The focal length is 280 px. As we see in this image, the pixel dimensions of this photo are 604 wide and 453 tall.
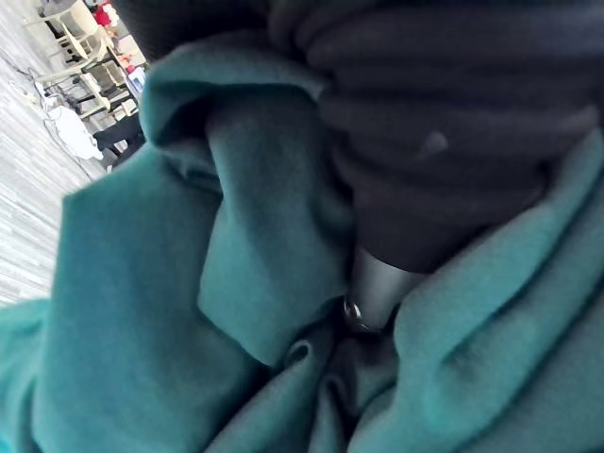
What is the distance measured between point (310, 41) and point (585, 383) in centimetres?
9.5

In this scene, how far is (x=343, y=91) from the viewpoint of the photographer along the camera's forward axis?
0.063 meters

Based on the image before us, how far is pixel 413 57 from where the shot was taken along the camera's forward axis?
0.178 feet

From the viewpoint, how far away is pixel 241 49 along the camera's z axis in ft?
0.201

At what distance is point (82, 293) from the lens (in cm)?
6.8

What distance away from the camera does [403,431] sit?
0.223ft

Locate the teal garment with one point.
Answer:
(142, 284)

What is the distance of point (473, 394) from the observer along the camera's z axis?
0.196 feet

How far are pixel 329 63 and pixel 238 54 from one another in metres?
0.020

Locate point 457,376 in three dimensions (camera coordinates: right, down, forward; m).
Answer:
(0.032, 0.030, 0.061)

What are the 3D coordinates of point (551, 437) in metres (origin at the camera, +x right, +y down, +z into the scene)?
(0.054, 0.045, 0.063)

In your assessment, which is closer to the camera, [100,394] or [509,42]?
[509,42]

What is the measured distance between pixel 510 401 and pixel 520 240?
0.035 meters

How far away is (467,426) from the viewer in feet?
0.208

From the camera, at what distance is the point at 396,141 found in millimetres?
62

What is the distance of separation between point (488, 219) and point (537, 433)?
4.9 cm
